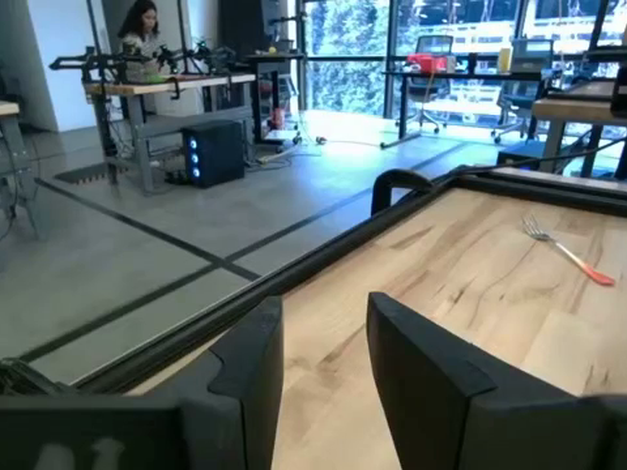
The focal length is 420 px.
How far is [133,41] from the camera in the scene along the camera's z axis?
321.1cm

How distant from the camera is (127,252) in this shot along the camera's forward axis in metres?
2.43

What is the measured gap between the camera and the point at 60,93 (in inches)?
203.37

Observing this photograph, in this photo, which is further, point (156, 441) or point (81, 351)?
point (81, 351)

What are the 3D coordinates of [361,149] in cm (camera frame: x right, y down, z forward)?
(50.6, -92.8, 465.9)

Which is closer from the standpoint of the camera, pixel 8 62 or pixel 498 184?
pixel 498 184

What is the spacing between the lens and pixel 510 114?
14.255 ft

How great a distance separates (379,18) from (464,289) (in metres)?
4.92

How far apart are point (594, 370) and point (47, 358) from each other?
180.7 centimetres

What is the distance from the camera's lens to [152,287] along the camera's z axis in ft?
6.79

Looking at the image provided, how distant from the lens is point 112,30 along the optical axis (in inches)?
138.95

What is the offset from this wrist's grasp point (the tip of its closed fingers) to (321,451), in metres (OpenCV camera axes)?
(0.003, 0.124, 0.172)

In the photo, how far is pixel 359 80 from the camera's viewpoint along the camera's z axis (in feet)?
16.64

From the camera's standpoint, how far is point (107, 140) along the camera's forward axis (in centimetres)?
355.6

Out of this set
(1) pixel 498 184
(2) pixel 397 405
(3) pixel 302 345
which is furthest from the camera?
(1) pixel 498 184

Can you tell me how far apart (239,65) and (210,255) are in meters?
2.45

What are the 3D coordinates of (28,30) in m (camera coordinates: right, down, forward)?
(-3.429, -2.459, 4.828)

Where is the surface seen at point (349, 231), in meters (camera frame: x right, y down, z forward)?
(0.047, -0.004, 0.577)

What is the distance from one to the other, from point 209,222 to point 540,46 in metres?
3.17

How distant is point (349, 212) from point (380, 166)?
1239mm

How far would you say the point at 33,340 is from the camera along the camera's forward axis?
5.513ft

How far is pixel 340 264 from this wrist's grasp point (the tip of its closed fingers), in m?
0.41

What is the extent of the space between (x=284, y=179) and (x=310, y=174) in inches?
10.37

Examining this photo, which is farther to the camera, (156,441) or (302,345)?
(302,345)

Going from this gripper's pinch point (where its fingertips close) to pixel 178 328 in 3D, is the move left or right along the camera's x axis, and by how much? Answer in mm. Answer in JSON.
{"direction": "left", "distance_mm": 127}

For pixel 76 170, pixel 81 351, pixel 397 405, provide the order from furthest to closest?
pixel 76 170
pixel 81 351
pixel 397 405

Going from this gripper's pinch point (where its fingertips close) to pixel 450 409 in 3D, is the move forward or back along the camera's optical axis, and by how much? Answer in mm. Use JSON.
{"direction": "back", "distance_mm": 45}
